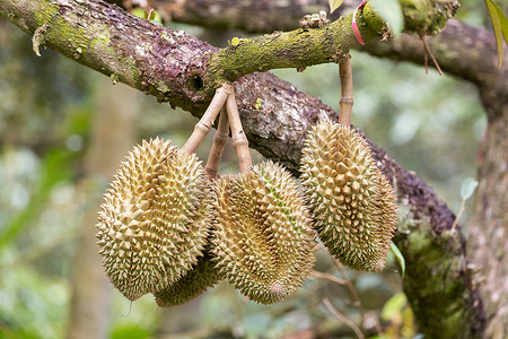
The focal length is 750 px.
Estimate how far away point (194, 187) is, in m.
0.976
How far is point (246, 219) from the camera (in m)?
0.997
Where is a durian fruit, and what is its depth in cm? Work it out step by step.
Pixel: (154, 218)
Edge pixels: (132, 300), (173, 146)
Apparent size = sqrt((173 - 132)^2 + (300 - 146)^2) = 159 px
True size: about 20.1 cm
Distance from the camera = focal length * true size / apparent size = 750 * 20.1 / 159 = 94.8 cm
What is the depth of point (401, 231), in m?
1.284
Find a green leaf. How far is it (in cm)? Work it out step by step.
Pixel: (399, 258)
Edge pixels: (392, 243), (403, 277)
Apparent size = sqrt((403 - 392)^2 + (277 - 243)^2) = 36 px
True size: about 5.5 cm
Distance from the camera = focal length * true size / apparent size = 750 * 5.5 / 36 = 114.6 cm
